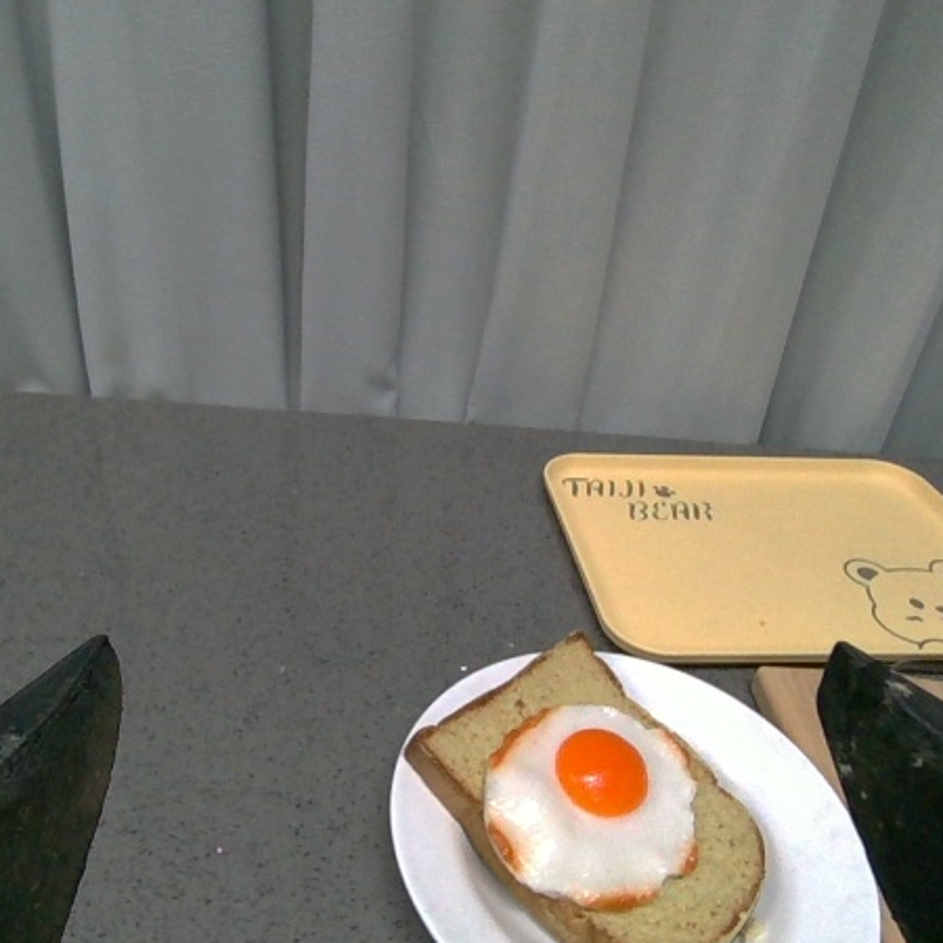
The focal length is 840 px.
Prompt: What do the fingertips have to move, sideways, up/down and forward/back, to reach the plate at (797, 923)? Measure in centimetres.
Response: 15.6 cm right, 24.4 cm down, 12.9 cm forward.

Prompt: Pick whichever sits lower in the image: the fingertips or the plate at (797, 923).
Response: The plate at (797, 923).

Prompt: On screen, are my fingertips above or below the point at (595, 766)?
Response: Above.

